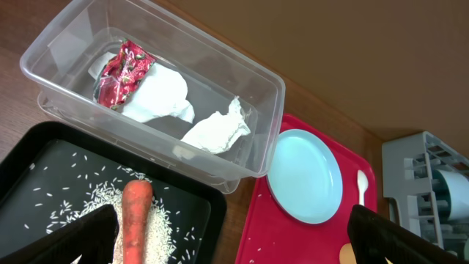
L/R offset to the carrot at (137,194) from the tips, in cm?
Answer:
12.4 cm to the left.
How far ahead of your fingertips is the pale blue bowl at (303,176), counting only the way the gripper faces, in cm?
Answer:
Around 32.0 cm.
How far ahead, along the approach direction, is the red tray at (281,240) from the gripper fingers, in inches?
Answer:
Around 8.4 in.
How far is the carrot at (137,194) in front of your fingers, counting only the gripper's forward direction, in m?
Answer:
Around 0.167 m.
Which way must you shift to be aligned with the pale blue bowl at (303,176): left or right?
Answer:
Right.
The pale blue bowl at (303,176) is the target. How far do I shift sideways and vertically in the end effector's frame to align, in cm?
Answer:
13.9 cm to the right, 21.7 cm down.
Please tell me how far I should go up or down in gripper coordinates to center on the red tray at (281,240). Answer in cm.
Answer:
27.3 cm down.
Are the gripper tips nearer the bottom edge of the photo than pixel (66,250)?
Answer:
No.
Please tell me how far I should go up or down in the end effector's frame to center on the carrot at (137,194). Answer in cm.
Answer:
13.3 cm down.
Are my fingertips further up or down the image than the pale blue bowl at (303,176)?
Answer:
Down.
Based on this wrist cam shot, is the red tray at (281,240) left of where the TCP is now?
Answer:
No.
